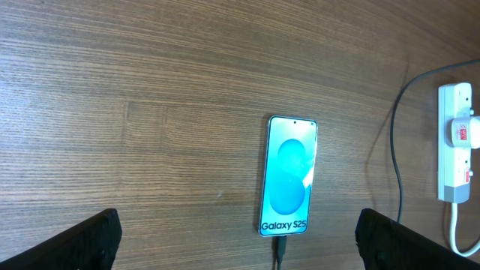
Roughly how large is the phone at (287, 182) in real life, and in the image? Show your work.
Actual size ≈ 14.6 cm
Edge pixels: (282, 234), (294, 117)
Size in the image = √((294 - 282)² + (234 - 117)²) = 118 px
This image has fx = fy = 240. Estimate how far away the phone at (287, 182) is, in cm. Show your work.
Depth = focal length · actual size / size in the image = 240 · 14.6 / 118 = 29.7 cm
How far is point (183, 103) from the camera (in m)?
0.258
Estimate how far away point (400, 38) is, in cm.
37.9
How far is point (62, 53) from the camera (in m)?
0.216
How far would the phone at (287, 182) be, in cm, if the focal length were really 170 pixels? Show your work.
Depth = focal length · actual size / size in the image = 170 · 14.6 / 118 = 21.0 cm
